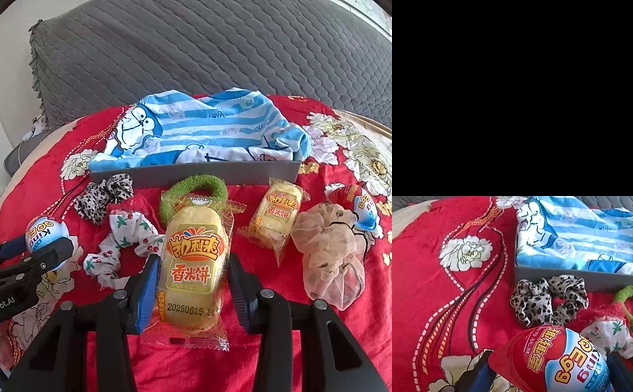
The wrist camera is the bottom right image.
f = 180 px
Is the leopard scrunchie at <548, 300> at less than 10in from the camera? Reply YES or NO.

YES.

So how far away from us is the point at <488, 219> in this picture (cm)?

I'd estimate 36.4cm.

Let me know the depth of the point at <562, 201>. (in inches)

Estimated at 13.4in.

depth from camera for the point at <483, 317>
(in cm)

Roughly 20.3cm.

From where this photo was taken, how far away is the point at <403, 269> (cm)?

Around 23.6cm.

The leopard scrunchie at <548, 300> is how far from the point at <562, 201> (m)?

approx 0.270m

